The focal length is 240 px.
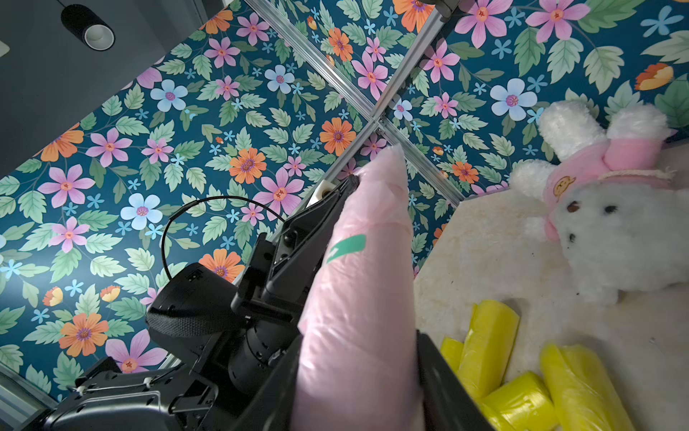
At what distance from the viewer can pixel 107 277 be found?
57.1 cm

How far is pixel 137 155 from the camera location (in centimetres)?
61.4

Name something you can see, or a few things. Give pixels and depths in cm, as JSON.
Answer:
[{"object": "roll", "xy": [365, 260], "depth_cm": 9.2}]

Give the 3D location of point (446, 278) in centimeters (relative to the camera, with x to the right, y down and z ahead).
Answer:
(22.1, 15.5, 58.3)

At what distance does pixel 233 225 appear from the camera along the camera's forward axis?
25.86 inches

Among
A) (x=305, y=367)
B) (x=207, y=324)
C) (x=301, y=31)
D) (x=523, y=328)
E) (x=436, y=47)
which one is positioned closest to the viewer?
(x=305, y=367)

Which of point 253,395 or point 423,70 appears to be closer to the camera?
point 253,395

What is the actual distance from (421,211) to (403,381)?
782 millimetres

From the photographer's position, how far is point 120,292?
0.575 metres

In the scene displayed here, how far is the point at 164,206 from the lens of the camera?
0.617 m

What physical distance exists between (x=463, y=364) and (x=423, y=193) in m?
0.562

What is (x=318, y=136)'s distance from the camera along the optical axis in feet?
2.431

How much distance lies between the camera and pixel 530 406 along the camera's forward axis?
252 mm

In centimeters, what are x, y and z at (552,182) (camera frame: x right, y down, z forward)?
(30.8, -4.0, 37.8)

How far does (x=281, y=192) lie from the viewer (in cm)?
69.7

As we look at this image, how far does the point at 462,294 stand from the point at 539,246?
16.5cm

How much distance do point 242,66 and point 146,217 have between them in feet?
1.520

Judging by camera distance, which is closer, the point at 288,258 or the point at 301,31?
the point at 288,258
